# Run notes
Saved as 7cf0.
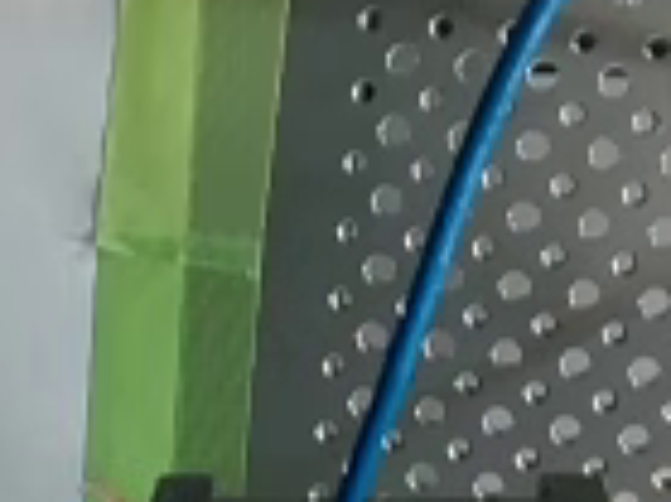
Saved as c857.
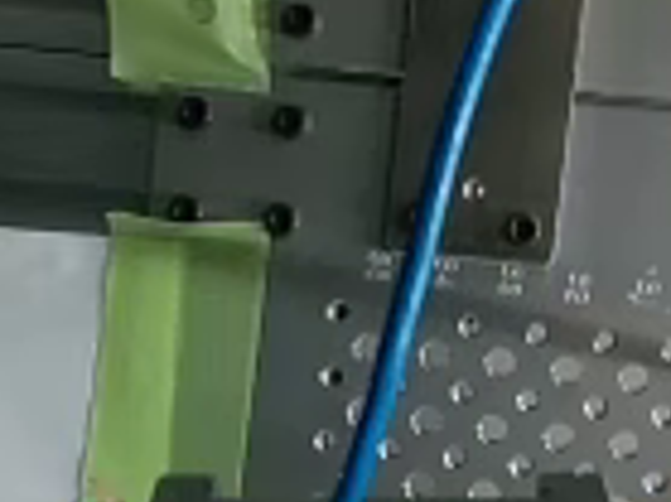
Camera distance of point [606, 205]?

42.9 centimetres.

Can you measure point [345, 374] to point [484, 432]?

The distance is about 4.6 centimetres.

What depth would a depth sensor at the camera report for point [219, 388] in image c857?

Point [219, 388] in image c857 sits about 44.5 centimetres away.

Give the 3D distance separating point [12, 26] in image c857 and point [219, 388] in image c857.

It's about 13.1 centimetres.

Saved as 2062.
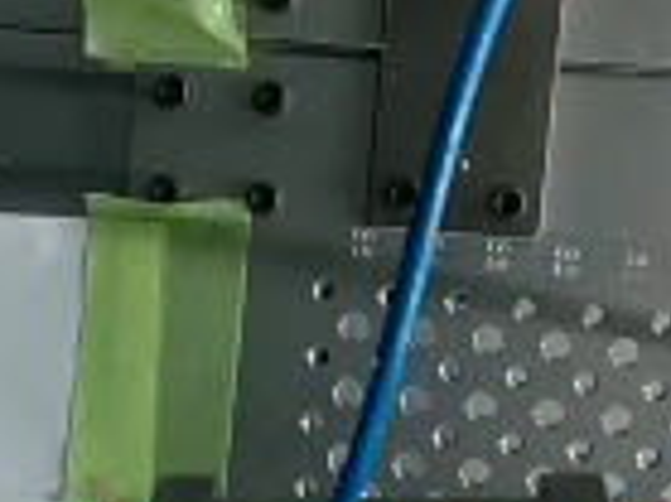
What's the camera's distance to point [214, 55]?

It's about 43.6 centimetres away.

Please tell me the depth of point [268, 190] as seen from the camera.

Around 43.5 centimetres.

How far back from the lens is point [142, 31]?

Around 43.9 centimetres.

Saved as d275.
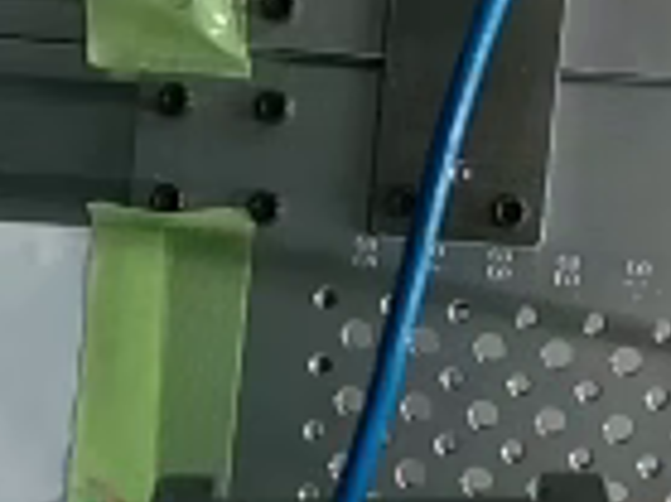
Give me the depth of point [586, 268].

That's 42.3 centimetres.

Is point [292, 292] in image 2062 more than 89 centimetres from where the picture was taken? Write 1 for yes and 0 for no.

0

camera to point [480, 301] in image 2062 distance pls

Looks like 42.7 centimetres.

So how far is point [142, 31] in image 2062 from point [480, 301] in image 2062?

They're about 12.8 centimetres apart.

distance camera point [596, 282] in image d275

Estimated at 42.2 centimetres.

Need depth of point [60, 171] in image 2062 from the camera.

Around 45.1 centimetres.

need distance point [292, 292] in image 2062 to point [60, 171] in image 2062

Estimated: 8.2 centimetres.

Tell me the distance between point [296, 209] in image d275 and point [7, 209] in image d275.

About 9.1 centimetres apart.

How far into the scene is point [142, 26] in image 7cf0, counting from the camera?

Somewhere near 42.9 centimetres.

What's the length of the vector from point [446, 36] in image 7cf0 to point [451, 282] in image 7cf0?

That's roughly 7.0 centimetres.

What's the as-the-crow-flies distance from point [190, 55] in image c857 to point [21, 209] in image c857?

Best guess: 7.3 centimetres.

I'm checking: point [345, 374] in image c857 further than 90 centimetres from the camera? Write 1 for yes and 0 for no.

0

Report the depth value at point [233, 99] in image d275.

Roughly 43.8 centimetres.

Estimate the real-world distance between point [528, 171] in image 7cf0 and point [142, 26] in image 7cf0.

Best guess: 11.9 centimetres.

